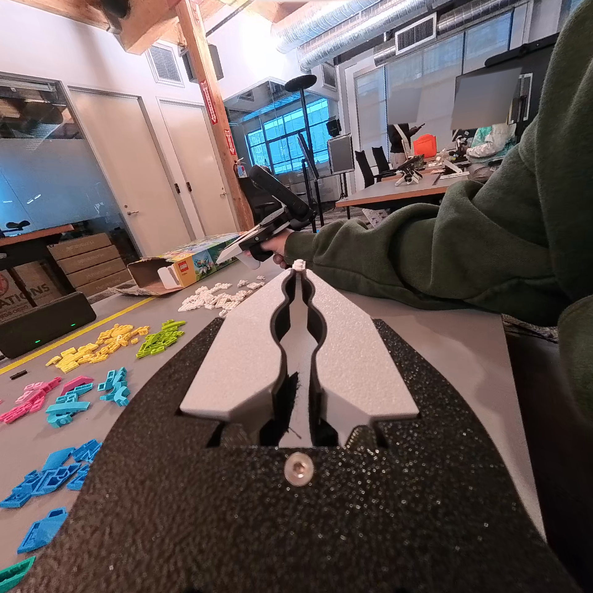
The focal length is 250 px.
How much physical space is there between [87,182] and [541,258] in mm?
4435

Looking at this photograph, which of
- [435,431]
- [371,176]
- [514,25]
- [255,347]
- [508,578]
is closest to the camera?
[508,578]

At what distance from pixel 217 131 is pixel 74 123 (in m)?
1.706

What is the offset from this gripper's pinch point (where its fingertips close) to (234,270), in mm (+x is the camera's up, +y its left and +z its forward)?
(48, 149, 446)

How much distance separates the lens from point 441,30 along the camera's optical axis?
438.8cm

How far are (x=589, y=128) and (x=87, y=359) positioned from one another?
0.534 metres

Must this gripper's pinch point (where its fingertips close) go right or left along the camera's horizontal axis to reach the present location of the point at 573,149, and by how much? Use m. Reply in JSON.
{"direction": "right", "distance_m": 0.181}

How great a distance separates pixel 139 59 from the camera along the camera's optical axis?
3.575 m

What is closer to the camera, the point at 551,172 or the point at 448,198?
the point at 551,172

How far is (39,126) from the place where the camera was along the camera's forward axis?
2.829 meters

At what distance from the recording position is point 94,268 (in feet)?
11.009

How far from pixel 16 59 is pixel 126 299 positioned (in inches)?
162.45

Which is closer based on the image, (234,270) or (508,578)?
(508,578)

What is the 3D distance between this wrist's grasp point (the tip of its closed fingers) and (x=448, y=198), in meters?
0.215

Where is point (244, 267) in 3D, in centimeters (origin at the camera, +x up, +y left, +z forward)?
(6.9, 12.6, 59.8)

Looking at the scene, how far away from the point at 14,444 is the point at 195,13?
14.342ft

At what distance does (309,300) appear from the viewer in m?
0.106

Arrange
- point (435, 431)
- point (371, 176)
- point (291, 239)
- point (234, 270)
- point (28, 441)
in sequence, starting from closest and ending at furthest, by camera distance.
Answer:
point (435, 431) → point (28, 441) → point (291, 239) → point (234, 270) → point (371, 176)

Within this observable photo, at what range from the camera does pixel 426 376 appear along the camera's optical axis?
0.241ft

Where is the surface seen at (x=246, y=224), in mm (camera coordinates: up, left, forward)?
(1096, 755, 3764)

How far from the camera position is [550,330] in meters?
0.242

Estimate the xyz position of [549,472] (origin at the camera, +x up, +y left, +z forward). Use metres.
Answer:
(-0.095, -0.137, 0.134)

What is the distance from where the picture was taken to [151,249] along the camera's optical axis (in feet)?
12.954

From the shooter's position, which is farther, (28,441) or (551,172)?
(28,441)

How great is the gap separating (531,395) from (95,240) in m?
4.353

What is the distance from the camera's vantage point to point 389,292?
1.020ft

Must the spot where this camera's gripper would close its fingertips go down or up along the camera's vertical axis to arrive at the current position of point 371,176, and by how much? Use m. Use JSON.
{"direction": "up", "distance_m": 1.535}
